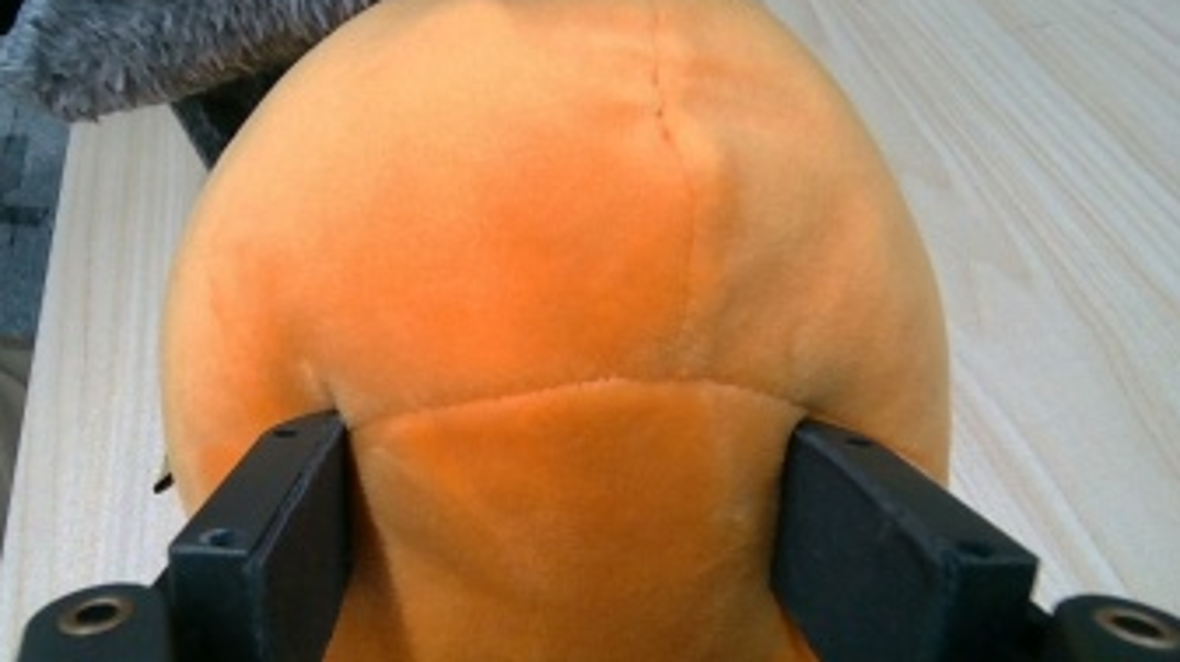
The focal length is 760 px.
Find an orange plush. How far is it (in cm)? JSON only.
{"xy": [551, 250], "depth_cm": 8.1}
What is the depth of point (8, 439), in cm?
27.4
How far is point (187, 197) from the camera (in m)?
0.23
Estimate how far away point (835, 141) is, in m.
0.09
